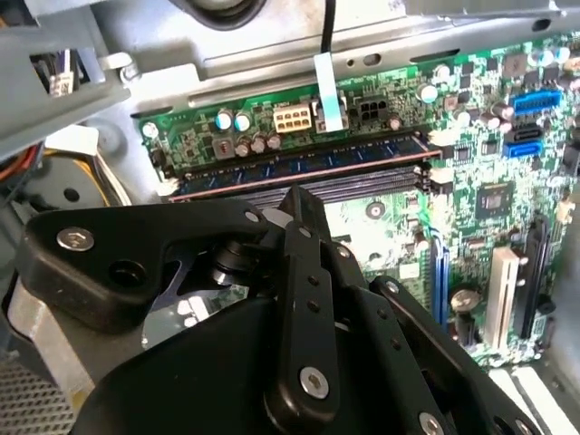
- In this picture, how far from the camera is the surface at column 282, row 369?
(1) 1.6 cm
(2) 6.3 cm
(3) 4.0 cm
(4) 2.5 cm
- (2) 6.3 cm
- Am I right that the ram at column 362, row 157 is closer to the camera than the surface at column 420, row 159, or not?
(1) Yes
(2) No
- (1) Yes
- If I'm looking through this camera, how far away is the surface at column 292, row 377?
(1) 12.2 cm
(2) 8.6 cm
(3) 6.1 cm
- (3) 6.1 cm
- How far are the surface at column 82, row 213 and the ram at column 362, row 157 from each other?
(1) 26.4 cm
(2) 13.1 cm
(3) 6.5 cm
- (2) 13.1 cm
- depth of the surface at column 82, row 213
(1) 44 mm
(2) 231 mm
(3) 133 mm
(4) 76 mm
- (4) 76 mm
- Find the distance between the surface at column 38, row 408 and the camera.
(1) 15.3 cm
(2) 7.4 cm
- (1) 15.3 cm
